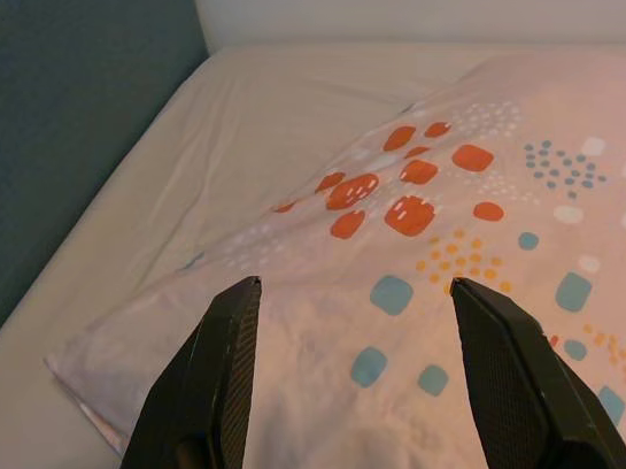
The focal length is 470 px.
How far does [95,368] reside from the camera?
0.307 meters

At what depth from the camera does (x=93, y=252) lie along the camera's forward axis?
1.658ft

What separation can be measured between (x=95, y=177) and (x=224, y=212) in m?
0.177

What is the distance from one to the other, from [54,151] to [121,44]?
7.97 inches

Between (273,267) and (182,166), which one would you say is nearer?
(273,267)

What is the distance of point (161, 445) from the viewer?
0.065 m

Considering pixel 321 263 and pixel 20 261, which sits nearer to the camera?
pixel 321 263

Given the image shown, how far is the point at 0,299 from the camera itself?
0.443 m

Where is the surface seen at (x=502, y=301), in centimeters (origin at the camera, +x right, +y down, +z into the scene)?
(3.9, 1.4, 9.4)

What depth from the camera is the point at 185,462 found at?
0.066 metres

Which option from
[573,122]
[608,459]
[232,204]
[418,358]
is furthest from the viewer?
[232,204]

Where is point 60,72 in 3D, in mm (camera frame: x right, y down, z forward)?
(-280, -179, 510)

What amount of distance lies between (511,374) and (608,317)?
0.226 m

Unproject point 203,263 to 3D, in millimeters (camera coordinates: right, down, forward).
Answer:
(-83, 22, 353)

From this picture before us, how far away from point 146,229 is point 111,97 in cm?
20.4

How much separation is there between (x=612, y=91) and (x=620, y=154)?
9.3 cm

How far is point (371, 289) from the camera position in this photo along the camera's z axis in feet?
0.933

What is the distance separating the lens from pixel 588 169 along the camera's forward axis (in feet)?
1.094

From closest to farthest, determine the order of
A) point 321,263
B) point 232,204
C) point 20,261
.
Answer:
point 321,263 → point 20,261 → point 232,204

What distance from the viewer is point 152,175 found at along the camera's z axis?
0.607 m

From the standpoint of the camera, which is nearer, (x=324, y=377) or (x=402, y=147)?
(x=324, y=377)

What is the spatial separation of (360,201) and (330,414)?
0.519 feet

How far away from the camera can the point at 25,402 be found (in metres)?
0.375
